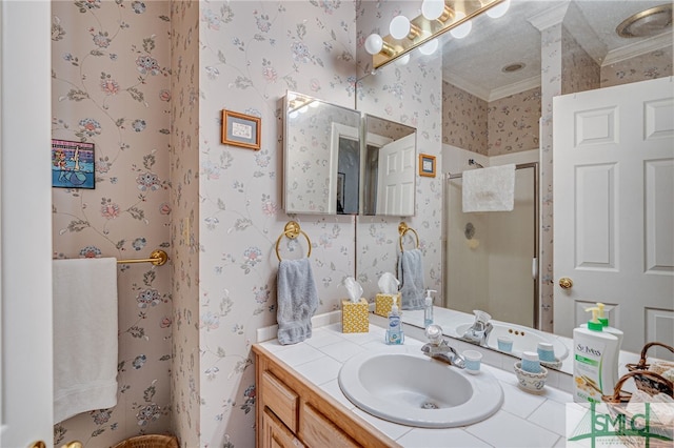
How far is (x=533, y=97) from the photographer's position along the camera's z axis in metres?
0.98

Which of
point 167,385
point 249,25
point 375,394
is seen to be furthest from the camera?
point 167,385

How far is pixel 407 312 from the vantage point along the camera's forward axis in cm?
140

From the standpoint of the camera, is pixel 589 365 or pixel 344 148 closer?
pixel 589 365

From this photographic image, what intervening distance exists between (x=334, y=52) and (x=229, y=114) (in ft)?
2.17

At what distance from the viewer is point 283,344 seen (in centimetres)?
122

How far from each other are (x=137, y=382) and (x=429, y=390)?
125 centimetres

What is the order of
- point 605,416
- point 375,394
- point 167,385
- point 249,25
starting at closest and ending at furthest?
1. point 605,416
2. point 375,394
3. point 249,25
4. point 167,385

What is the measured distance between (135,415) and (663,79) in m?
2.15

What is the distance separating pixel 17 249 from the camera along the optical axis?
22.8 inches

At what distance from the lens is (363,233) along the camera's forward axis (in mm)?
1559

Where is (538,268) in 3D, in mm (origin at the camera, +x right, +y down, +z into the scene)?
(624, 138, 977)

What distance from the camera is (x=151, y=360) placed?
1435mm

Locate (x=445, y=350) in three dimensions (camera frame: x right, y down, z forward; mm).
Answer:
(363, 422, 1051)

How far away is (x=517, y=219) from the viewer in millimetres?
1015

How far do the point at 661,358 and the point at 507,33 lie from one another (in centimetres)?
106

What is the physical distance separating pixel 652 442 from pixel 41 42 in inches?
53.8

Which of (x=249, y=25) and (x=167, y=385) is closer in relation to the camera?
(x=249, y=25)

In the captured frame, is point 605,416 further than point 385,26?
No

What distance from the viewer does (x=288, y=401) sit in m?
1.01

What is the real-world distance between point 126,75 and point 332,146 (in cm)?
94

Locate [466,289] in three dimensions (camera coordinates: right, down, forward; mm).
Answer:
(484, 247, 1185)

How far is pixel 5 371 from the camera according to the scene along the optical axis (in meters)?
0.56
